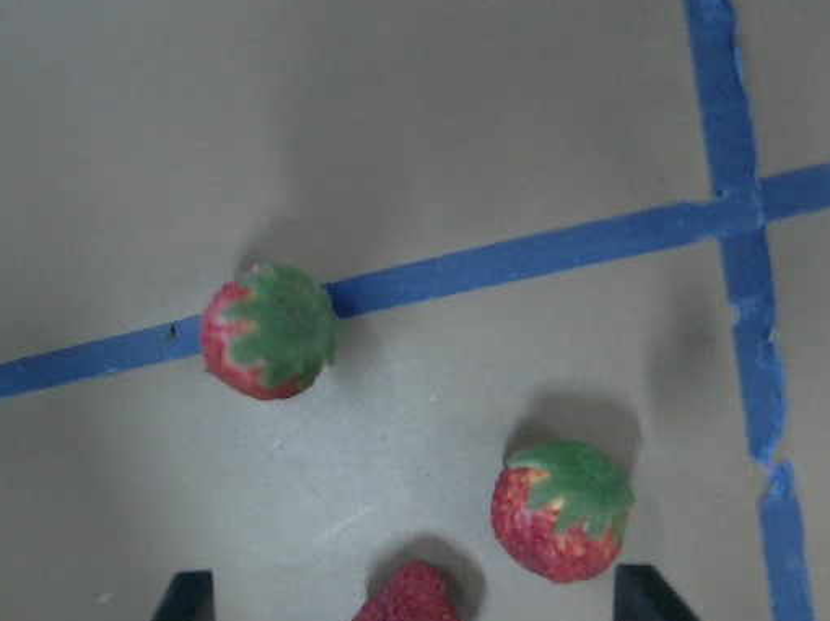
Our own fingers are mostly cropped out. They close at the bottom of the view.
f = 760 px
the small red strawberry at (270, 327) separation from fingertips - 6 cm
